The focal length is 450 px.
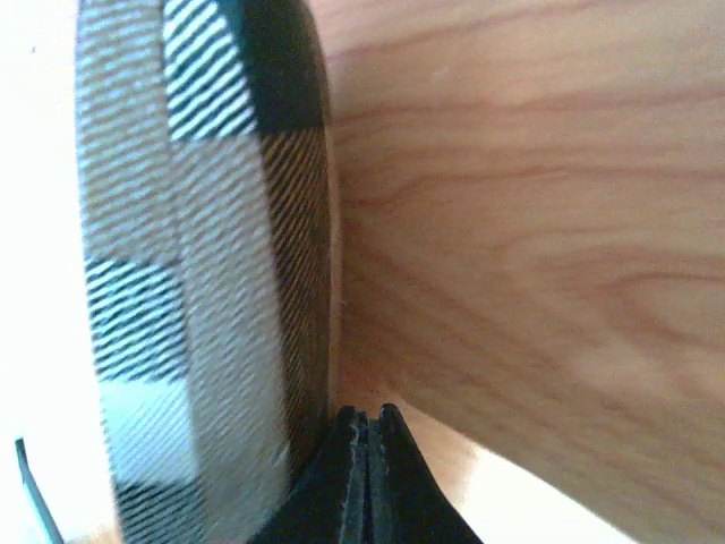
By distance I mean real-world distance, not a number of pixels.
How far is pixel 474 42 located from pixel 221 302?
0.198 feet

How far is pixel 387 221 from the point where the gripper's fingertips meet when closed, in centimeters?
4.3

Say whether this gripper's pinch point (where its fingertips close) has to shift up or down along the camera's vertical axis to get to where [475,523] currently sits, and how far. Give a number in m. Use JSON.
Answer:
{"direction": "down", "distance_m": 0.023}

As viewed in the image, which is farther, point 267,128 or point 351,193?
point 351,193

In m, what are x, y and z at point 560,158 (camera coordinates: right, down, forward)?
(0.032, -0.018, 0.070)

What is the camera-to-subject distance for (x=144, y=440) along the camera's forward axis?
0.217 ft

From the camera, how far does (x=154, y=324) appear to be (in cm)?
6.2

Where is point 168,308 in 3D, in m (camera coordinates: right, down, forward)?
(-0.027, 0.005, 0.061)

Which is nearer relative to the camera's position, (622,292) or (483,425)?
(622,292)

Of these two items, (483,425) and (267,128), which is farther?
(483,425)

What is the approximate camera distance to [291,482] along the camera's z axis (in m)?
0.072

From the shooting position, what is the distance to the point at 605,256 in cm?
6.9

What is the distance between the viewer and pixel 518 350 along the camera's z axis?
0.082 m

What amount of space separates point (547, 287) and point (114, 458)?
0.075 m

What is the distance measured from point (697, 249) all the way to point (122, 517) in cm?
9.6

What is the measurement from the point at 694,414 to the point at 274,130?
73mm

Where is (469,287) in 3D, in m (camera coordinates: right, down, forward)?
(0.021, 0.003, 0.086)

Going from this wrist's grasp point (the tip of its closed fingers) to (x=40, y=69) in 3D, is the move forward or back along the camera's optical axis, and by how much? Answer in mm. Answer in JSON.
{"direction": "forward", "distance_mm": 142}

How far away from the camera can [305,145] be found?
0.068 meters

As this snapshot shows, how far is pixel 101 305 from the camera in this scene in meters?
0.062

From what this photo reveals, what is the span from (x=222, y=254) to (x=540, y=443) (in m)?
0.067

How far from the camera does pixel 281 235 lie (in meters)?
0.064

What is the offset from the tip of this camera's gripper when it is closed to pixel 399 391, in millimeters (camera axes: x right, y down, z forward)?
(7, -4, 9)

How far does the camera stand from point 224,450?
0.220 feet

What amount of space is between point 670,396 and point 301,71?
0.244 feet
